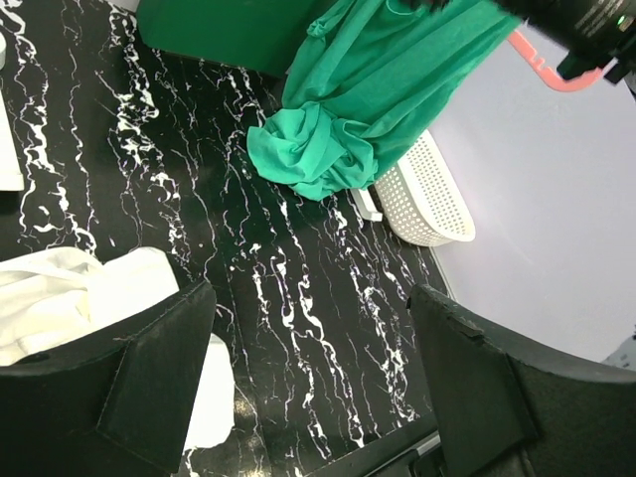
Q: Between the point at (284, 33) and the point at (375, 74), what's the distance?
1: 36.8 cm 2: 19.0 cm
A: 2
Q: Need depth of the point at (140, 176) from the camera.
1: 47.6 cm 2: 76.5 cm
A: 1
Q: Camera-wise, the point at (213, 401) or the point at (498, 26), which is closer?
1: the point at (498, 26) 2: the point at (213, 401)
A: 2
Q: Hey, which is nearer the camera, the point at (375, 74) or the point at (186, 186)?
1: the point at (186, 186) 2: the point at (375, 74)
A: 1
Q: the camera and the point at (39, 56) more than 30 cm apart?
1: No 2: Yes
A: 2
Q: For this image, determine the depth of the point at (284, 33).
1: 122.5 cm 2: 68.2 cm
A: 2
